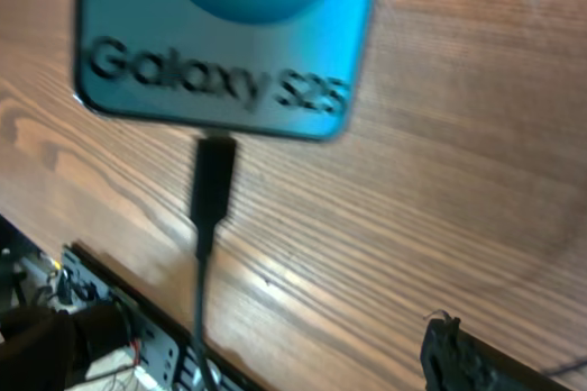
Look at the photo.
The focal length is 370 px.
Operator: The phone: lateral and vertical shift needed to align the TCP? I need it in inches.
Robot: left by 0.1, up by 2.5
